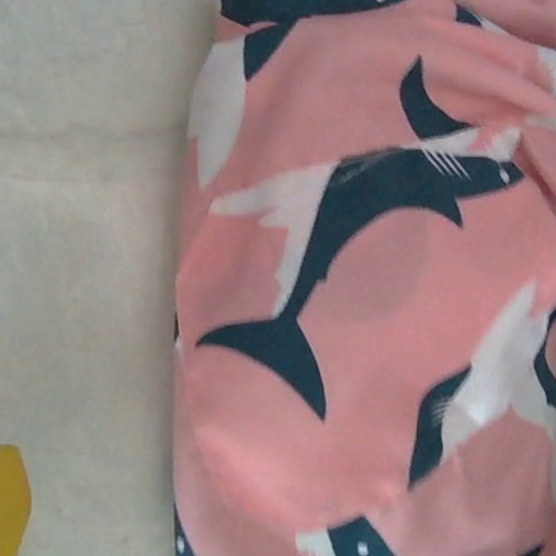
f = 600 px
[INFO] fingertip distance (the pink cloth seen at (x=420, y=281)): 4 in.
